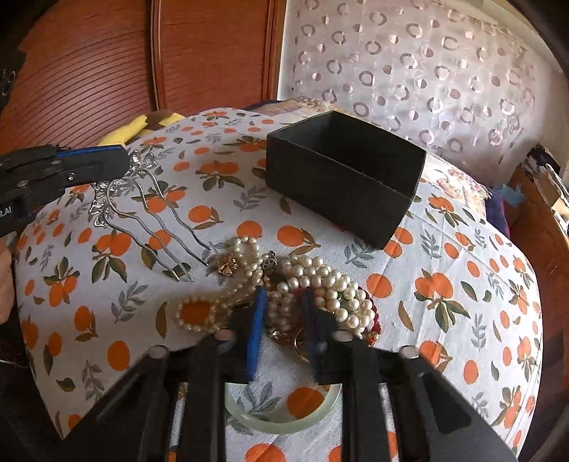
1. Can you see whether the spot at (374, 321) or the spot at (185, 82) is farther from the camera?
spot at (185, 82)
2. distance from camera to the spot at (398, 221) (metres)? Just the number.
0.141
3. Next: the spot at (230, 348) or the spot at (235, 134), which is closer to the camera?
spot at (230, 348)
